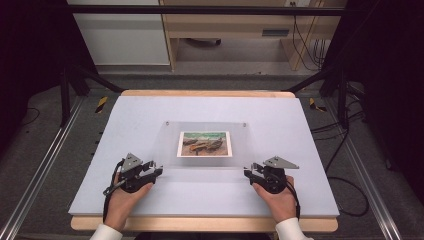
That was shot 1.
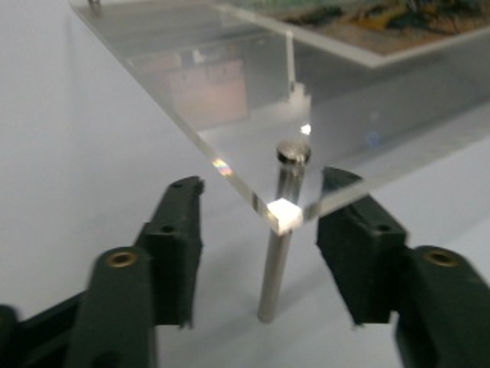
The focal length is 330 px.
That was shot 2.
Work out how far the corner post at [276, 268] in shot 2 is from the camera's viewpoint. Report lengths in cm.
10.1cm.

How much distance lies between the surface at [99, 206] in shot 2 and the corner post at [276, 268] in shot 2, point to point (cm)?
8.5cm.

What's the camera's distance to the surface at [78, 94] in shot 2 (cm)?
18.6cm.

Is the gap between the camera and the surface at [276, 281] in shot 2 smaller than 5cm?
Nope.

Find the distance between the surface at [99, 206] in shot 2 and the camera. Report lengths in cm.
14.2cm.

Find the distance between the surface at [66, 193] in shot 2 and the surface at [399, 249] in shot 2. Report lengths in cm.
13.3cm.

